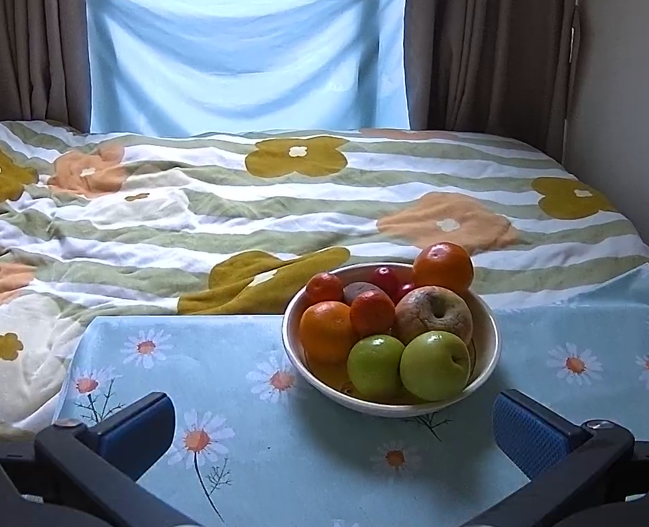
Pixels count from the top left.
The camera is separated from point (x=22, y=269) by 91.2 centimeters.
Measured from the camera, point (x=413, y=109) is 163.4 centimeters away.
From where the picture was taken, point (x=84, y=263) is about 93.2 centimeters away.
From the look of it, point (x=180, y=11) is 147.3 centimeters from the camera.
The straight-line distance between point (x=180, y=11) and point (x=22, y=269) is 104.2 centimeters.
The actual distance between point (x=413, y=109) and point (x=84, y=263) is close to 118.9 centimeters.
The distance from the camera to point (x=400, y=419) is 39.8 centimeters.
